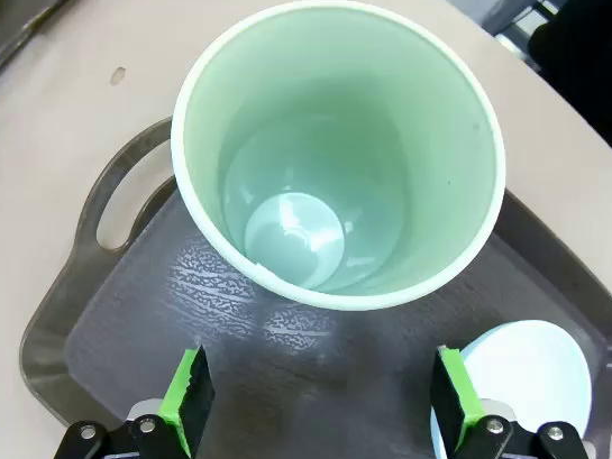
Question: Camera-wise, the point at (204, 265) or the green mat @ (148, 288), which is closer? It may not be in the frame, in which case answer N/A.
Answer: N/A

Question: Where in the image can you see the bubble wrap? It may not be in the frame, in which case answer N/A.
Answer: N/A

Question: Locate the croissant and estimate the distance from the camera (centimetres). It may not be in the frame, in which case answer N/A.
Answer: N/A

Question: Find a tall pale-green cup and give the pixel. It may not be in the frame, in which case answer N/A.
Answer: (338, 149)

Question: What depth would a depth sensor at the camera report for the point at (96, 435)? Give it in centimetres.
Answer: 8.5cm

